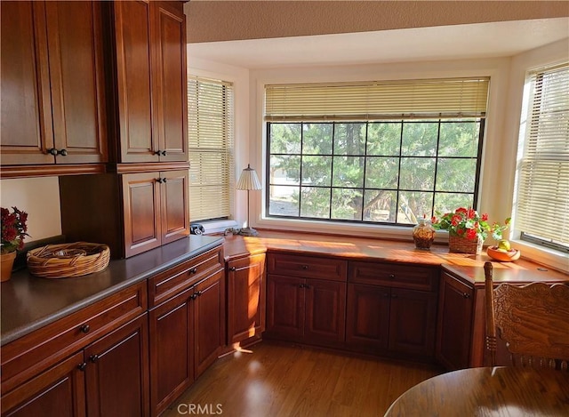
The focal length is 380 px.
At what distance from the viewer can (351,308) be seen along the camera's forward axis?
285cm

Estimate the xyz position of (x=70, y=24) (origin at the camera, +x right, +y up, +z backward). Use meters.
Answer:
(-0.95, 0.82, -1.71)

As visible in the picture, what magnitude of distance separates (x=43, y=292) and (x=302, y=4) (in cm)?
209

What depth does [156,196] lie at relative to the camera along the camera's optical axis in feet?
7.48

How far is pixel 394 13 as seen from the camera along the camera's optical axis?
2.24 metres

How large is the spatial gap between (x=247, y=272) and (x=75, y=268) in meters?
1.31

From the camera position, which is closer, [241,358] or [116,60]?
[116,60]

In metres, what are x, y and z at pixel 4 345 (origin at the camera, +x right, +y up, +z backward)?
(-0.89, -0.44, -1.22)

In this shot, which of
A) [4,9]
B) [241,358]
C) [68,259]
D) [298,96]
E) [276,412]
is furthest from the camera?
[298,96]

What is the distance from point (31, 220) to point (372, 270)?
7.00 feet

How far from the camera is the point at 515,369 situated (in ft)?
4.62

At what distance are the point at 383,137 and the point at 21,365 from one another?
114 inches

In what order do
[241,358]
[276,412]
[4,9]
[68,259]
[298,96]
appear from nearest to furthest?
[4,9]
[68,259]
[276,412]
[241,358]
[298,96]

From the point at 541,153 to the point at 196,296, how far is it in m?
2.53

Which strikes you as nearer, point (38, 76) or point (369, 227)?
point (38, 76)

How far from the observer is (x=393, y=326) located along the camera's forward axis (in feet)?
9.12

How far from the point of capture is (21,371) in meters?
1.29

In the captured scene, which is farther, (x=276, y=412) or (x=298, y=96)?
(x=298, y=96)

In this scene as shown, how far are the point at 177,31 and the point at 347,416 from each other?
2.53 meters

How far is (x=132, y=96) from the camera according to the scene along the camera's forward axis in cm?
202

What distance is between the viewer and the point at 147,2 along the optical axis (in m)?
2.10

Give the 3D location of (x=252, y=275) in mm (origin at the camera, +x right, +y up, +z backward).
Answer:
(-238, -502, -2896)

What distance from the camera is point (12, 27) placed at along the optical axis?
4.82 feet
